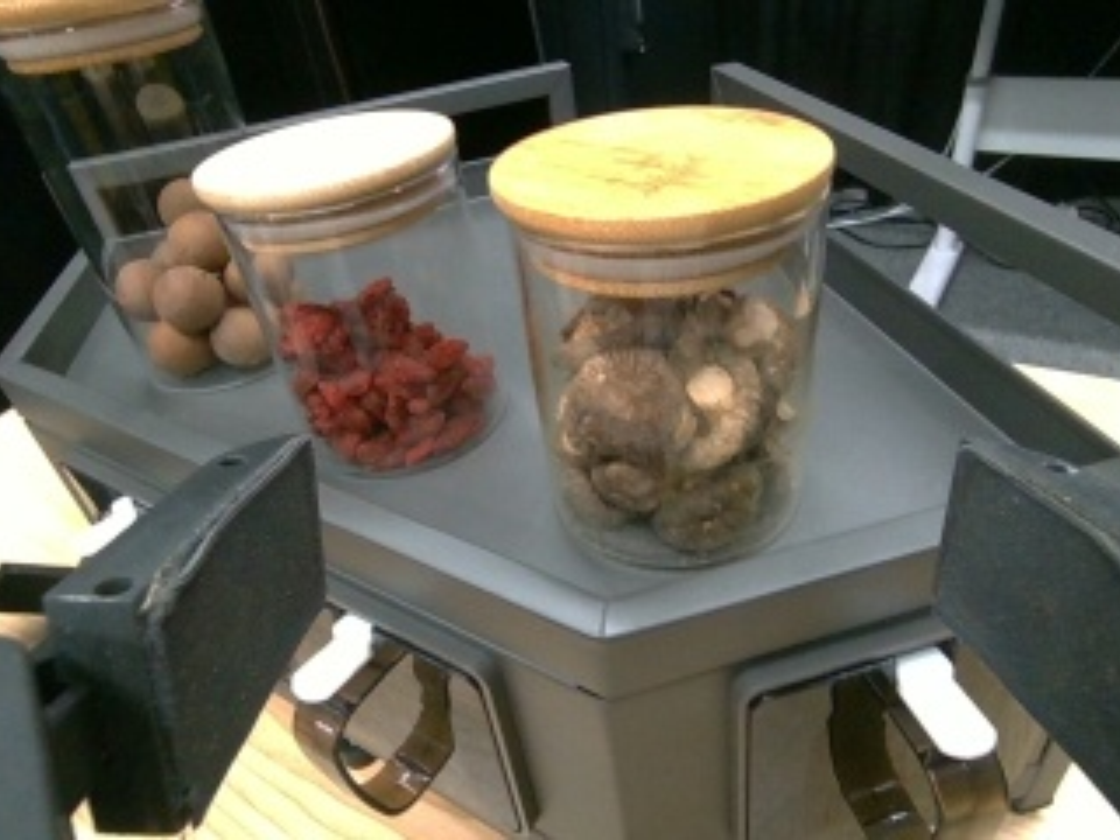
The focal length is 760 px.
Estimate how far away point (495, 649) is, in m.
0.170
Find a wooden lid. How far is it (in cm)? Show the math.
Location: (694, 173)
Opposite edges: (491, 176), (827, 176)
Span in the image = 827 − 491 = 336 px
Physical span ≈ 6.3 cm
Depth = focal length × physical span / span in the image = 760 × 6.3 / 336 = 14.2 cm
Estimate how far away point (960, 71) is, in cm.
166.6
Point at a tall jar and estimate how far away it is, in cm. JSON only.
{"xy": [106, 71], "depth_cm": 21.3}
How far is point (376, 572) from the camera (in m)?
0.181
